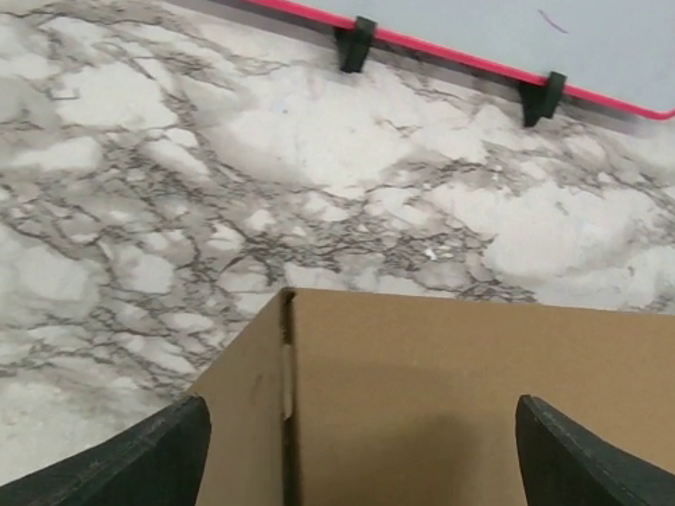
> If someone accidentally deleted half the image and the part of the whiteboard located at x=632, y=43 vanished, which half went, right or left?
1. right 2. left
1
> Would the whiteboard located at x=632, y=43 have to move rightward in the picture to reach its centre?
1. yes 2. no
2
